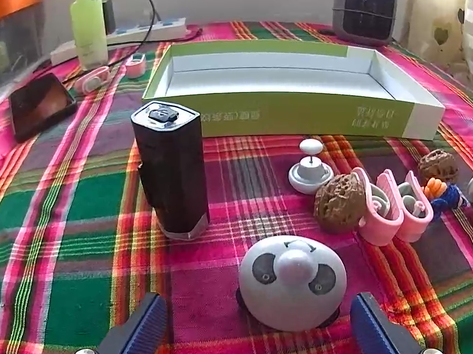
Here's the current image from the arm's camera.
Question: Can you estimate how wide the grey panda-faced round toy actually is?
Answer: about 4.4 cm

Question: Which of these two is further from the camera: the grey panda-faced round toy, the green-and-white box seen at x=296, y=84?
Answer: the green-and-white box

